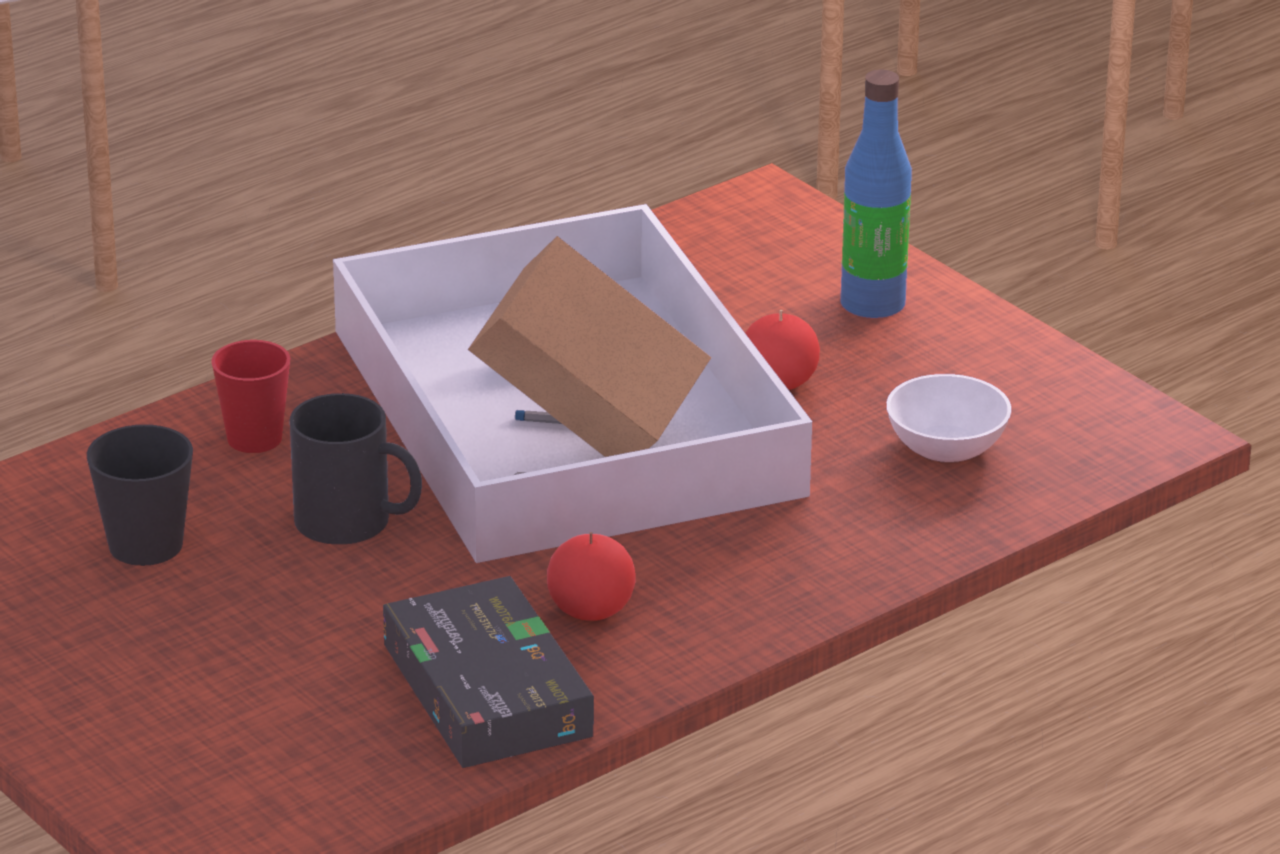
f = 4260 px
The cup located at x=252, y=393 is how far from the camera in m?
Answer:
about 3.65 metres
So how far away from us is the surface at x=455, y=317 in this picture in m?
Answer:
about 3.88 metres
Camera distance of the box located at x=488, y=671 in m?
Answer:
about 3.34 metres
Find the distance between the surface at x=689, y=329 and the camera. Answer in m.
Answer:
about 3.84 metres
Of the surface at x=1227, y=483 and the bottle located at x=876, y=207, which sits deeper in the scene?
Answer:
the surface at x=1227, y=483
